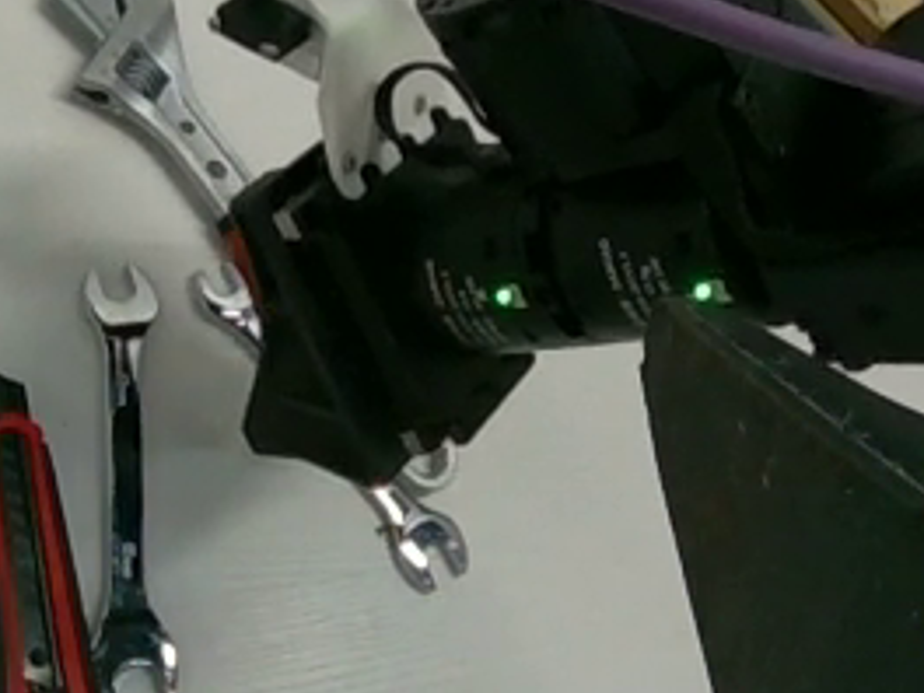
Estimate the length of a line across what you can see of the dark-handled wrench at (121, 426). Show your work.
Actual size ~ 13.1 cm
Endpoints: (113, 286), (135, 666)
Size in the image = sqrt((135 - 113)**2 + (666 - 286)**2) = 381 px
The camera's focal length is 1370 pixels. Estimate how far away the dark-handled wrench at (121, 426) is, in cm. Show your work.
Depth = focal length * actual size / size in the image = 1370 * 13.1 / 381 = 47.1 cm
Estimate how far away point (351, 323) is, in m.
0.392
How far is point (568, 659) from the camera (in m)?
0.517
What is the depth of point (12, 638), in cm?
40.8
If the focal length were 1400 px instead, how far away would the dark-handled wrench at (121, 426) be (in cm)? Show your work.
Depth = focal length * actual size / size in the image = 1400 * 13.1 / 381 = 48.1 cm
